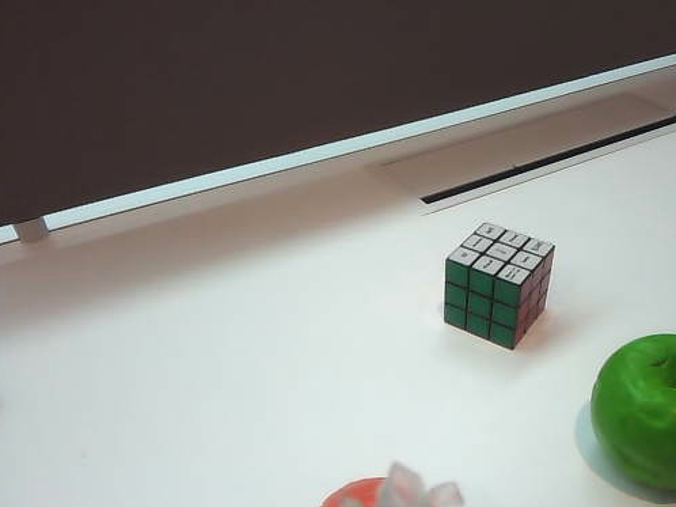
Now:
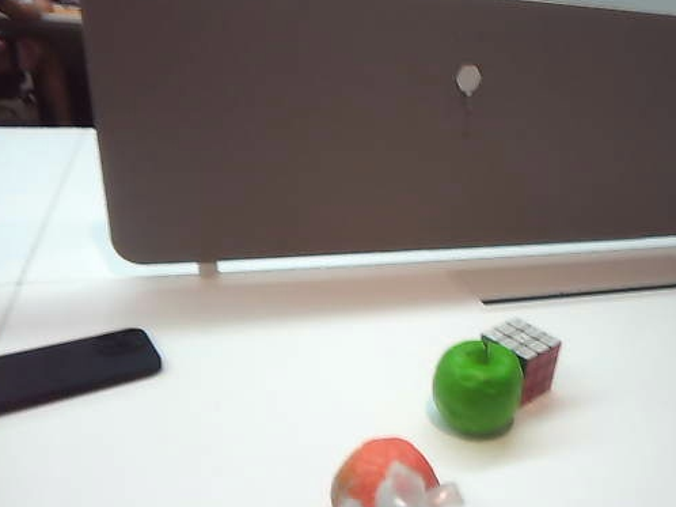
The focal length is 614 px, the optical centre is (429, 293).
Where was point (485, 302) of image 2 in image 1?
[427, 200]
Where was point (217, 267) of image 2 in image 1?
[45, 223]
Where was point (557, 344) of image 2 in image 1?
[549, 251]
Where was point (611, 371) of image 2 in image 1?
[608, 264]
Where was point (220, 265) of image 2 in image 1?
[48, 220]
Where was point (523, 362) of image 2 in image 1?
[516, 288]
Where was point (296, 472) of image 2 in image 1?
out of view
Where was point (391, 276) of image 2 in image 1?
[294, 187]
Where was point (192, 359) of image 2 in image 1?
[30, 383]
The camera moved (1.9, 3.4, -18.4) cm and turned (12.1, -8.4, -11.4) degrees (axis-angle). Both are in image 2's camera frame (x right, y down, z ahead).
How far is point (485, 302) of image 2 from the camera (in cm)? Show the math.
Match in image 1: (427, 200)
Lens distortion: small
With the camera's turn undone = (427, 200) rotated by (-12.1, 8.4, 11.4) degrees = (523, 340)
Shift in x = 523 - 485 = 38 px
Pixels from centre = 523 - 429 = 94 px
Depth = (focal length * move right - pixels from centre * move ahead) / shift = (614 * 1.9 - 94 * (-18.4)) / 38 = (1166.6 - (-1729.6)) / 38 = 2896.2 / 38 = 76.2 cm
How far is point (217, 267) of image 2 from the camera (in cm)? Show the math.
Match in image 1: (45, 223)
Lens distortion: small
With the camera's turn undone = (45, 223) rotated by (-12.1, 8.4, 11.4) degrees = (171, 293)
Shift in x = 171 - 217 = -46 px
Pixels from centre = 171 - 429 = -258 px
Depth = (focal length * move right - pixels from centre * move ahead) / shift = (614 * 1.9 - (-258) * (-18.4)) / (-46) = (1166.6 - 4747.2) / (-46) = -3580.6 / (-46) = 77.8 cm
